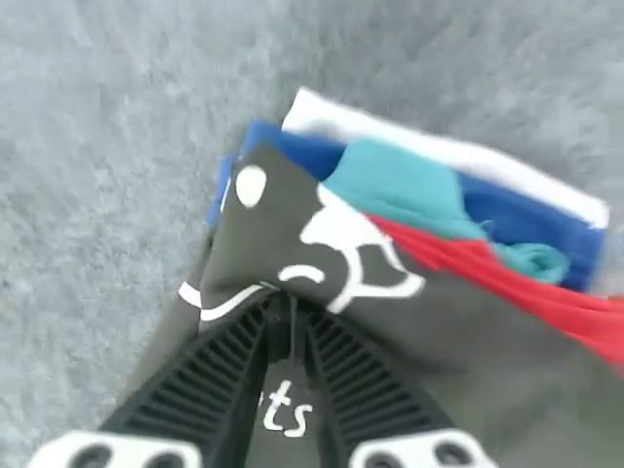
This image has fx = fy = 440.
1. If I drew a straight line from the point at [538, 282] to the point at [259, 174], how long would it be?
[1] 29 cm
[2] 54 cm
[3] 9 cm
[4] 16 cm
[3]
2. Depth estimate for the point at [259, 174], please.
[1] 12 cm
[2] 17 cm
[1]
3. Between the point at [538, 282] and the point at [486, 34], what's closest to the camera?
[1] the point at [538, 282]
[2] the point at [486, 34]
[1]
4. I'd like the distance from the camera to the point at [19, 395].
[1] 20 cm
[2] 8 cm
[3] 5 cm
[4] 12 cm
[1]
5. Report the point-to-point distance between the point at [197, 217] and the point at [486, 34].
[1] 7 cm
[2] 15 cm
[2]
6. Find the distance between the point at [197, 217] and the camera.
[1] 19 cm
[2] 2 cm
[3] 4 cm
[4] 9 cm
[1]
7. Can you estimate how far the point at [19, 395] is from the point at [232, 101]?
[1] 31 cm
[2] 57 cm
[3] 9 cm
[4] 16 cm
[4]
